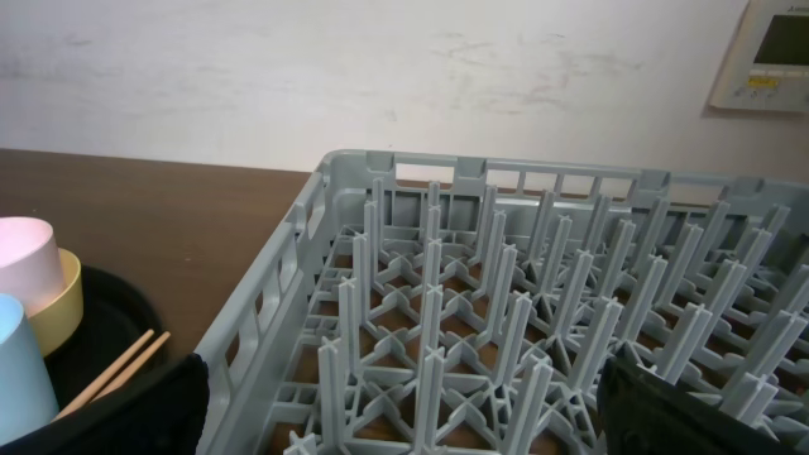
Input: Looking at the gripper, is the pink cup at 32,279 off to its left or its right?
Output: Left
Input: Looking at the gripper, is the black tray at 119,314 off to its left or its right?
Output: Left
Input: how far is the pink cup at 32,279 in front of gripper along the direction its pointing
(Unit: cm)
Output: Approx. 16.1cm
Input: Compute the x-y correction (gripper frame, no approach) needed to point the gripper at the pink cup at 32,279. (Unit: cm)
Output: 25.0cm to the left and 7.6cm down
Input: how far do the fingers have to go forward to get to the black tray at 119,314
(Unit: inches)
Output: Approx. 8.2in
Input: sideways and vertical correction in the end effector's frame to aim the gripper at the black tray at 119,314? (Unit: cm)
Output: 23.9cm to the left and 13.9cm down
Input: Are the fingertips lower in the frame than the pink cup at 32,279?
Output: Yes
